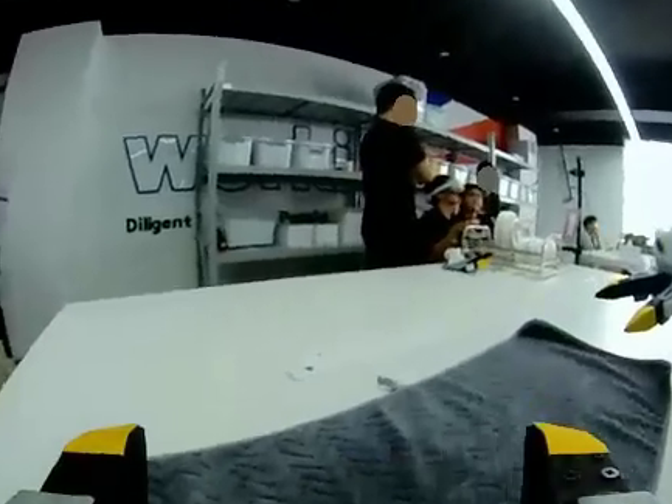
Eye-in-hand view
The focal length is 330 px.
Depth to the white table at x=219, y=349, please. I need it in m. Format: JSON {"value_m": 0.491}
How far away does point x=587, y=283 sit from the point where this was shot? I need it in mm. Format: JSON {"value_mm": 1070}
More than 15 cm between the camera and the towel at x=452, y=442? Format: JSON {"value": true}
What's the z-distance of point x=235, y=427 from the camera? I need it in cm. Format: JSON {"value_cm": 29.6}
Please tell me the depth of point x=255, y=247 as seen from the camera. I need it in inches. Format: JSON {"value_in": 93.7}
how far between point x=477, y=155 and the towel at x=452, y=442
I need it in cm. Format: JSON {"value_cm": 417.4}
